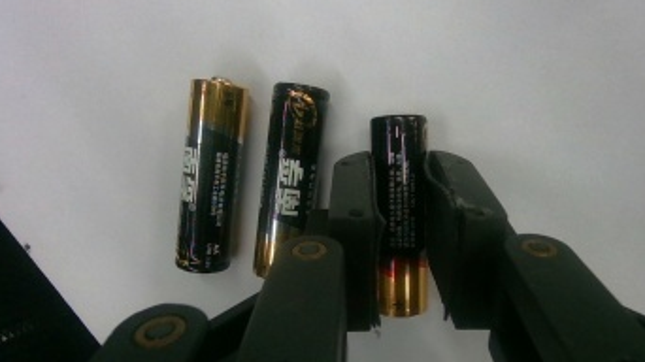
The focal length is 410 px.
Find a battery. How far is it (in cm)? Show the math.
Position in the image: (217, 97)
Edges: (200, 272), (221, 77)
Span in pixels = √((221 − 200)² + (272 − 77)²) = 196 px
True span ≈ 4.9 cm
Distance from the camera = focal length × true span / span in pixels = 410 × 4.9 / 196 = 10.3 cm
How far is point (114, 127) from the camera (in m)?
0.117
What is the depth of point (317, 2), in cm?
10.8
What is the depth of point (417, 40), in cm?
10.7
